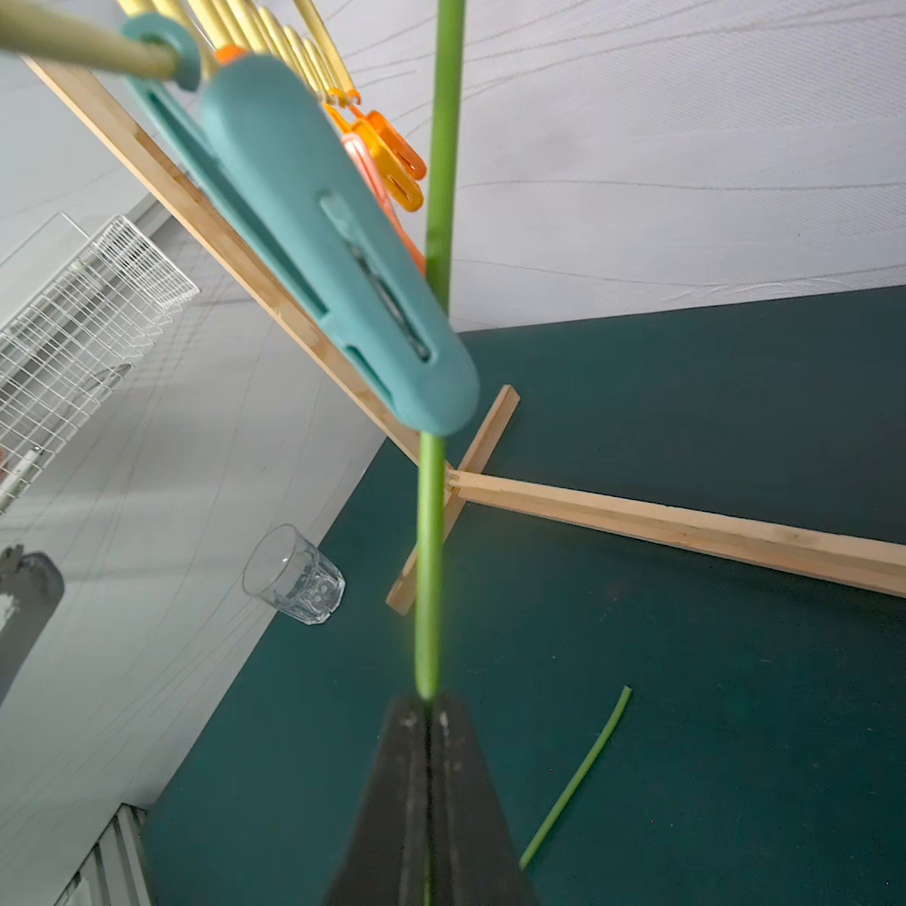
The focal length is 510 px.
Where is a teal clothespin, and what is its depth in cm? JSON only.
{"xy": [267, 161], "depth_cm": 6.3}
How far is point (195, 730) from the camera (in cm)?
66.2
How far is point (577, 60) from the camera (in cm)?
45.7
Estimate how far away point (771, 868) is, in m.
0.26
